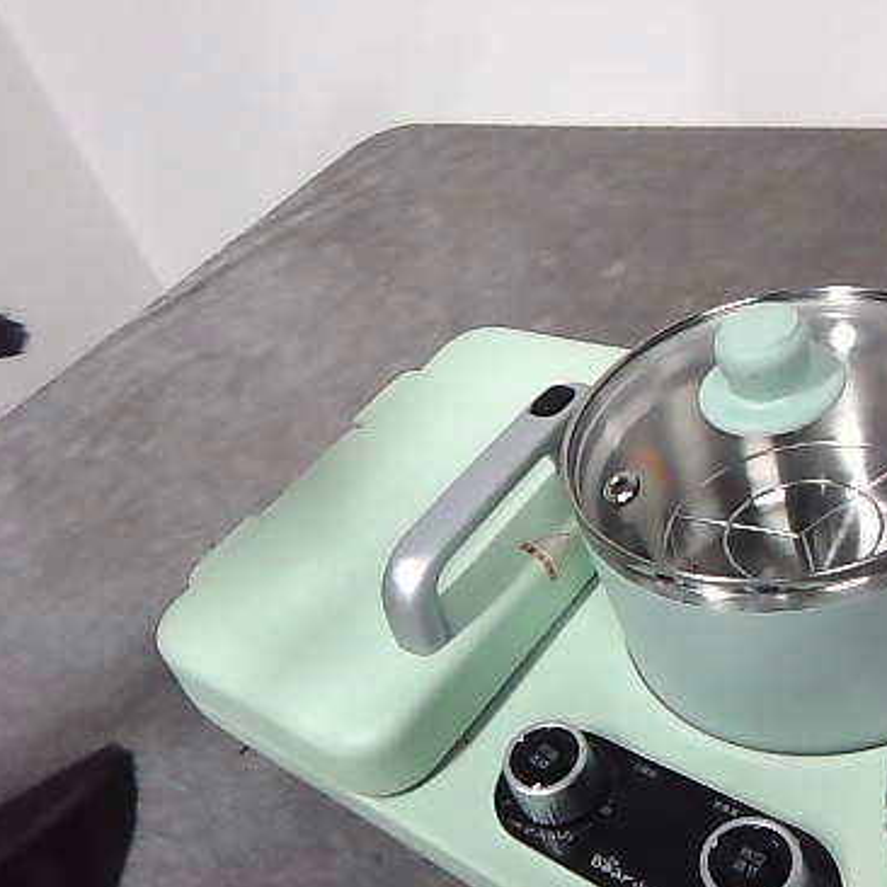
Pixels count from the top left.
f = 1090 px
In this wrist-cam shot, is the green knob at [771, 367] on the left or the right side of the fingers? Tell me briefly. Right, as far as I can tell.
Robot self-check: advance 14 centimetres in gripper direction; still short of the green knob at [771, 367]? Yep.
